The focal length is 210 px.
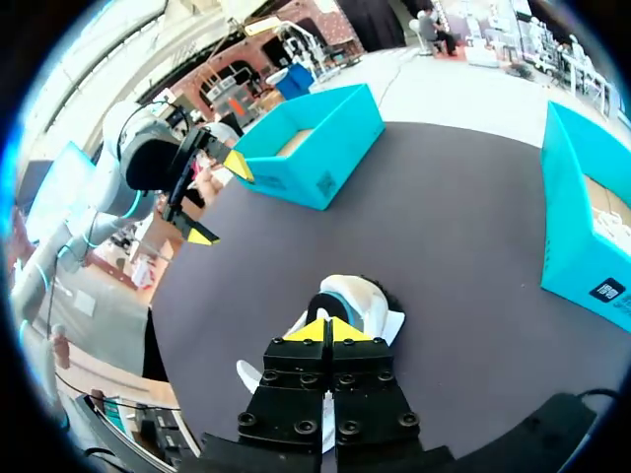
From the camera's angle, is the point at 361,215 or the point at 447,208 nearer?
the point at 447,208

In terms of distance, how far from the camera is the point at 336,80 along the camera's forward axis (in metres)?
3.465

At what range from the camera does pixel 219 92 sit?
3.515 m

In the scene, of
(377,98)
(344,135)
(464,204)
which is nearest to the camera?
(464,204)

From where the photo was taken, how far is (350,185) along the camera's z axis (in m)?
0.422

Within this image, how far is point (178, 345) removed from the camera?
42.3cm

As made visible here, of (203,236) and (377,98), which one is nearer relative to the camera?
(203,236)

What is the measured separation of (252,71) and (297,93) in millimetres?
3773

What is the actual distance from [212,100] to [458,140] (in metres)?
5.595

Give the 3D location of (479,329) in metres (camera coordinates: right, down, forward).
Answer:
(0.189, 0.109, 0.194)

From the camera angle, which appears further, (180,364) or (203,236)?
(180,364)

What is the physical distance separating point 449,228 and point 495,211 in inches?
3.60

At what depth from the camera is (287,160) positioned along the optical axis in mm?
313

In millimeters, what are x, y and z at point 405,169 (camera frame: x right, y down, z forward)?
(152, -145, 377)

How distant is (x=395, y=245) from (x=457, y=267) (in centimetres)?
10.2

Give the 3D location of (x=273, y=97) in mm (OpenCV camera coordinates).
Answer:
(-1198, -3129, 3552)

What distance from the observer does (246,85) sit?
4.479 m

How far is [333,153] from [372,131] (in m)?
0.149

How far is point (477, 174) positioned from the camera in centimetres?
29.5

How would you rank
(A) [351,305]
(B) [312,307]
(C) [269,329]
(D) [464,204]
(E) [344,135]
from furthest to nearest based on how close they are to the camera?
(E) [344,135] > (C) [269,329] > (D) [464,204] > (B) [312,307] > (A) [351,305]

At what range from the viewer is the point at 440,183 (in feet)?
1.068

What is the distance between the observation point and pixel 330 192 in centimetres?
40.9

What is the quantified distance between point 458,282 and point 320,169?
29.9 cm
